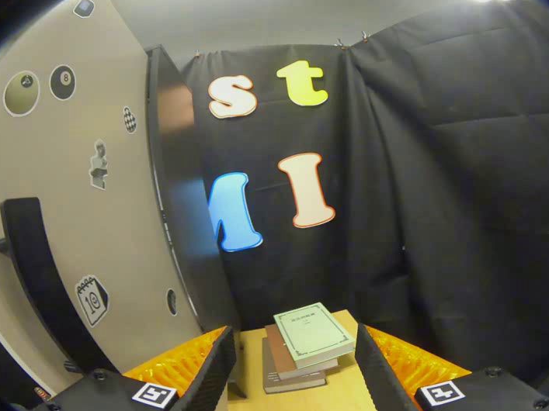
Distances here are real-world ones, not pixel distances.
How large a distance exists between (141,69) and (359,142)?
2.653 ft

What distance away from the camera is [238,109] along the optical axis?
3.184 feet

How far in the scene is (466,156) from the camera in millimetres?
567

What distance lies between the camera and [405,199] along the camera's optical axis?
76.9cm

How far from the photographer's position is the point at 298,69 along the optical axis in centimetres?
99.8

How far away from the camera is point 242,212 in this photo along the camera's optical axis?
0.952m

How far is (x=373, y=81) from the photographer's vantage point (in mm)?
846

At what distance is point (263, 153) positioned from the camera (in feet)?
3.190

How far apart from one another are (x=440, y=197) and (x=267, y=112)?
75.3 centimetres

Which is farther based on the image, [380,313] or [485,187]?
[380,313]

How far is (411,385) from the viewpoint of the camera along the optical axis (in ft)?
0.208

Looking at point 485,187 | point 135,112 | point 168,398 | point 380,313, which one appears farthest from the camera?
point 380,313

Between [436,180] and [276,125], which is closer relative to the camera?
[436,180]

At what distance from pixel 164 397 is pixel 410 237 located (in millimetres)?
872

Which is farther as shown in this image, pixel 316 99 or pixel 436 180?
pixel 316 99

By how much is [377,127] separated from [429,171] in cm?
30.8

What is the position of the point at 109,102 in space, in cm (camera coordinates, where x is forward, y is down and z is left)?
(26.9, -17.2, 23.5)

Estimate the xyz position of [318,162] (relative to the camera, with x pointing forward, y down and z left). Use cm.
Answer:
(98.7, -20.1, -17.7)

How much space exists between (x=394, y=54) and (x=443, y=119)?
1.301ft

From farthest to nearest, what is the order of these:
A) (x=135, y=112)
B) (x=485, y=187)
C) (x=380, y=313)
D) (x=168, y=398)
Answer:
1. (x=380, y=313)
2. (x=485, y=187)
3. (x=135, y=112)
4. (x=168, y=398)

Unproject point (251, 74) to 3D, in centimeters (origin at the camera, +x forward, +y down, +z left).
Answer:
(98.1, -67.1, 11.2)

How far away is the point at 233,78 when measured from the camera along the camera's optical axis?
3.163 feet

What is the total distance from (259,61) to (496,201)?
1128 millimetres
